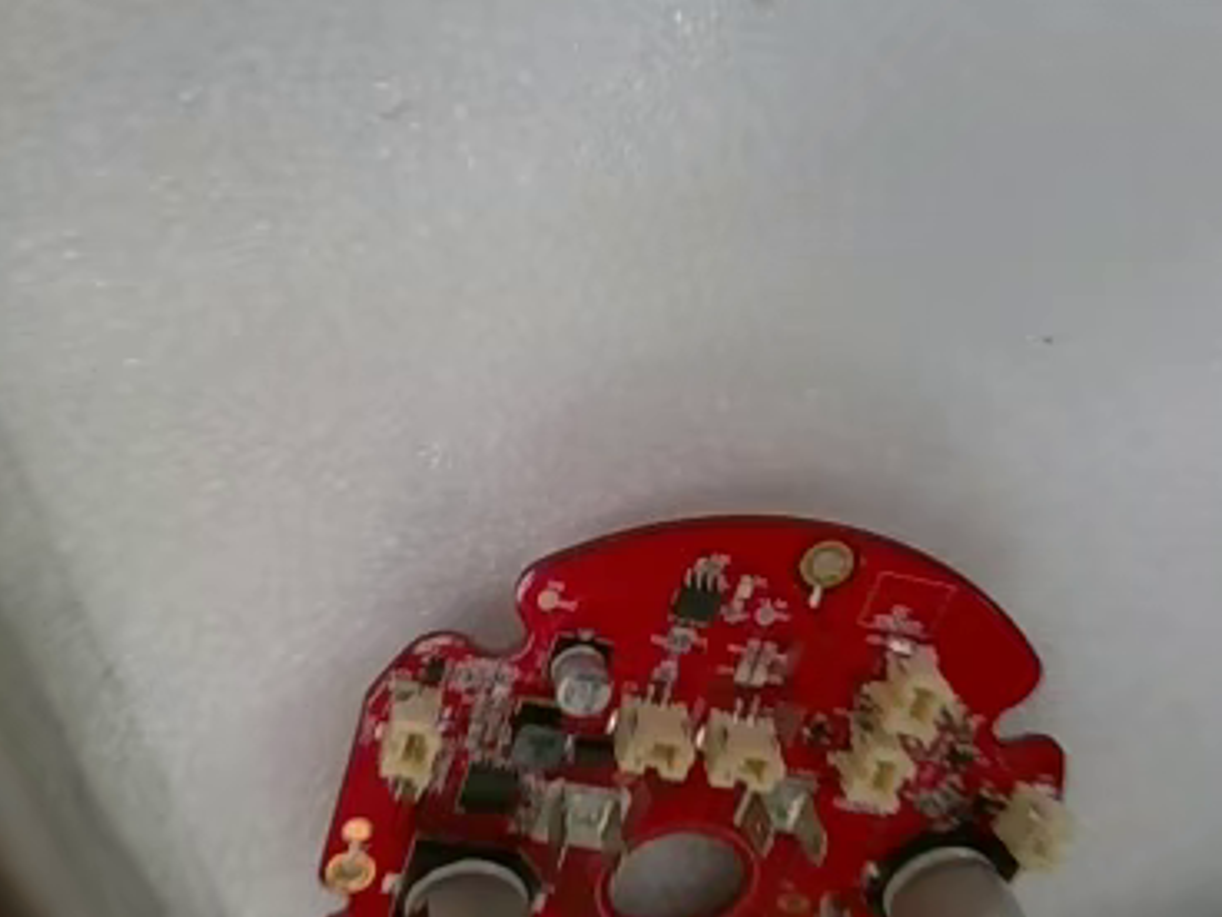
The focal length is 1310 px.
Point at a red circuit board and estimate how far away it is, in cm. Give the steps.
Location: (811, 636)
Endpoints: (325, 883), (1011, 708)
Size in pixels = sqrt((1011 - 325)^2 + (883 - 708)^2) = 708 px
Actual size: about 8.6 cm
Distance from the camera = focal length * actual size / size in pixels = 1310 * 8.6 / 708 = 15.9 cm
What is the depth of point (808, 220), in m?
0.15
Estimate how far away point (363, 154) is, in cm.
14.1
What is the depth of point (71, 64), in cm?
13.5
